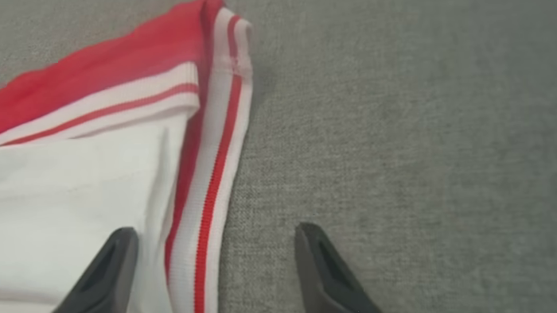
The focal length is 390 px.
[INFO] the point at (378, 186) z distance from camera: 11 centimeters
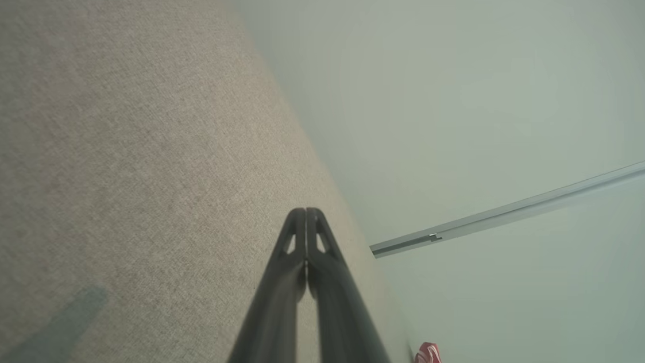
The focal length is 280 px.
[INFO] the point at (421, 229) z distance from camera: 92 centimeters
